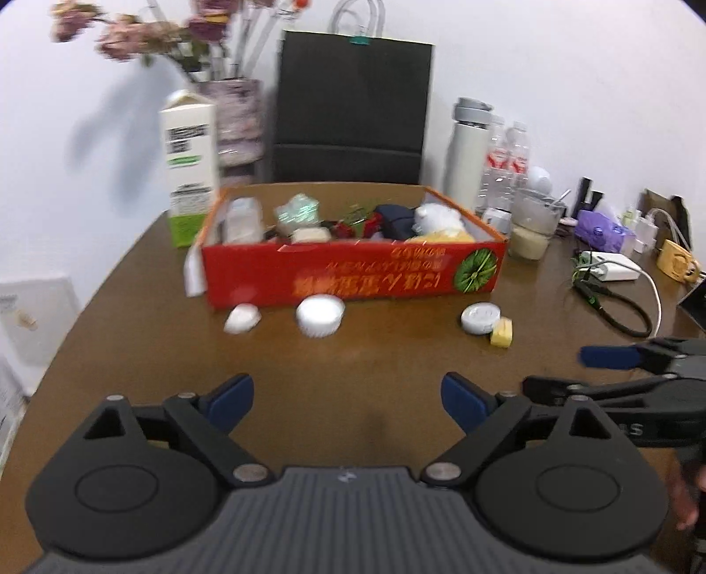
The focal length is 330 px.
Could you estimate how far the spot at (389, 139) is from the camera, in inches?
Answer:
19.8
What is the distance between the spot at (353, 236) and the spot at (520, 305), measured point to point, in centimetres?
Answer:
23.9
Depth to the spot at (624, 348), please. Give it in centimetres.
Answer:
18.6
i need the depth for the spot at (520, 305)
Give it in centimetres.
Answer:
36.1
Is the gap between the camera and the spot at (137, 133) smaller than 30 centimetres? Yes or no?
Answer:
no
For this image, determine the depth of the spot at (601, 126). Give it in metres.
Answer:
0.629
